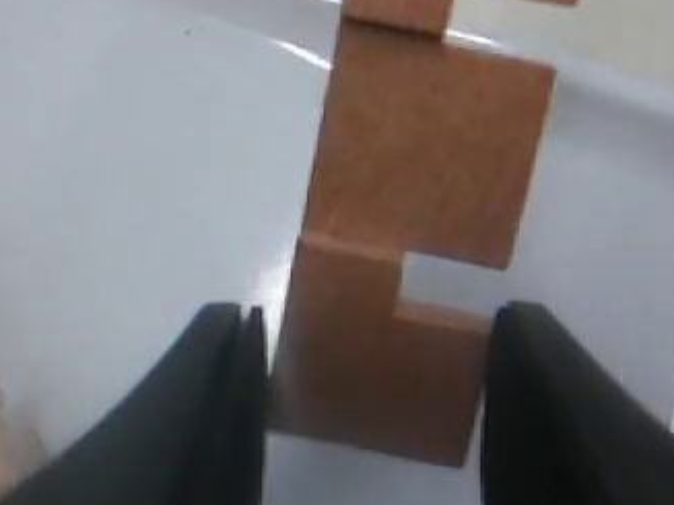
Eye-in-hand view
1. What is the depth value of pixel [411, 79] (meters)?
The depth is 0.113 meters.
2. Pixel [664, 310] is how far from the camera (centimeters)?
Depth: 21.9 centimeters.
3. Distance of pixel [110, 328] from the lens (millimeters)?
Somewhere near 220 millimeters.
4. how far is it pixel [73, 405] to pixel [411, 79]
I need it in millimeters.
Estimated: 132 millimeters.
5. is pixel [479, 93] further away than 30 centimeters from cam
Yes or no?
no
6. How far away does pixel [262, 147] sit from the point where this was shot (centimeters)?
Roughly 22.8 centimeters from the viewpoint.
